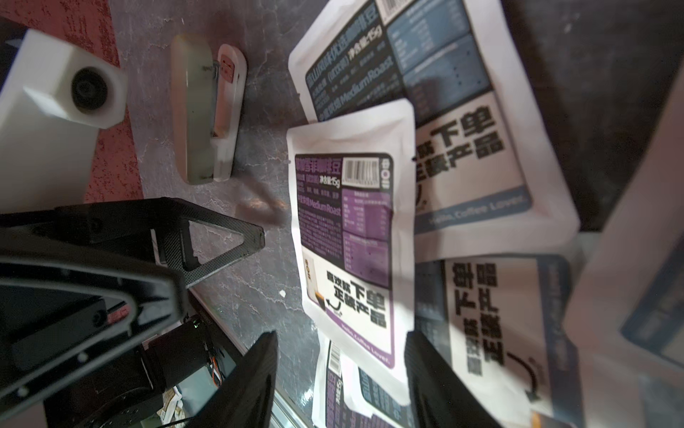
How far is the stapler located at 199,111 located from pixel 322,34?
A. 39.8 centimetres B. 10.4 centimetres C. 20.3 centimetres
B
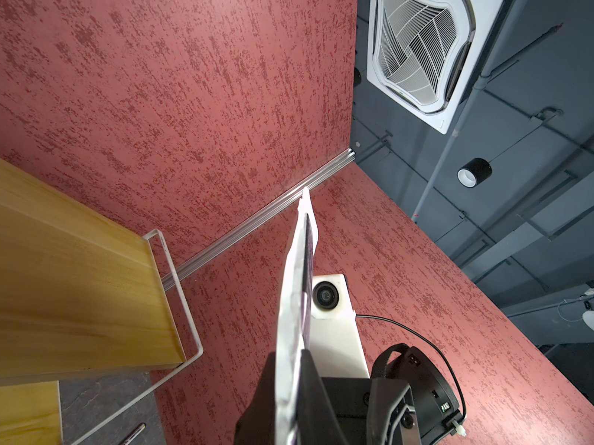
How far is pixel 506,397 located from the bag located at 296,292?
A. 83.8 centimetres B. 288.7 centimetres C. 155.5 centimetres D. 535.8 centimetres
A
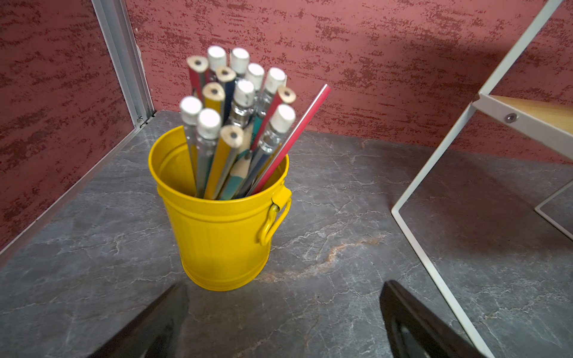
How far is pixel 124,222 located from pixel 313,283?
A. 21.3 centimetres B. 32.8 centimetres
A
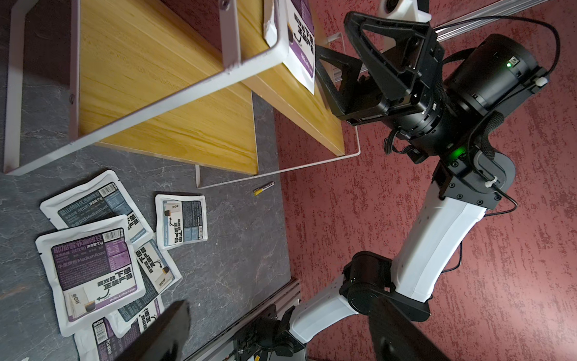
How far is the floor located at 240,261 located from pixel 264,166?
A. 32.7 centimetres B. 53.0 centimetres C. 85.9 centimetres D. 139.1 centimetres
A
